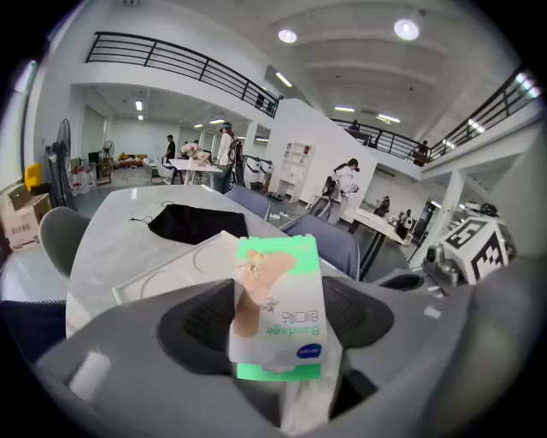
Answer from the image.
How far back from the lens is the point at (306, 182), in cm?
The point at (306, 182) has a depth from the camera of 384.2 cm.
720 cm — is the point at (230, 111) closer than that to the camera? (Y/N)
Y.
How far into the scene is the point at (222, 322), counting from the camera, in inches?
Along the camera's viewing axis, the point at (222, 322) is 2.6 in out.
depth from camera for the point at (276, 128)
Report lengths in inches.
The distance between the lens and the point at (276, 128) is 155.4 in.
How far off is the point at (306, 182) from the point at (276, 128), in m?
A straight line from the point at (276, 128) to the point at (306, 182) would be 2.203 m long.
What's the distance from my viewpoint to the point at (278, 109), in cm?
The point at (278, 109) lies at roughly 376.5 cm from the camera.
